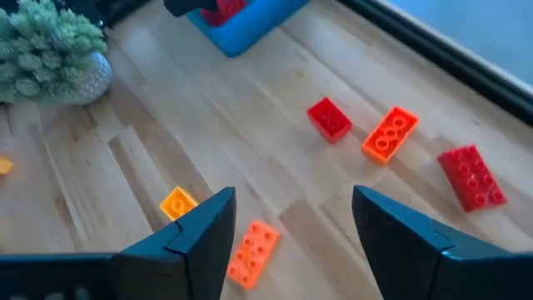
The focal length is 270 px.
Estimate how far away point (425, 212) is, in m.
0.285
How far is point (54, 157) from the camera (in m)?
0.406
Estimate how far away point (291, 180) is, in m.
0.325
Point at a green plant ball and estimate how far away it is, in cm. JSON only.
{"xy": [50, 50], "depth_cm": 33.5}
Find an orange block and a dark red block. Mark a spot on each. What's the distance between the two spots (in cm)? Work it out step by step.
Orange block: pixel (390, 132), depth ≈ 30.3 cm
Dark red block: pixel (471, 177), depth ≈ 27.0 cm
Offset in the image plane ≈ 8.2 cm
Depth offset = 30.3 − 27.0 = 3.3 cm
Distance = √(offset in the image plane² + depth offset²) = √(8.2² + 3.3²) = 8.8 cm
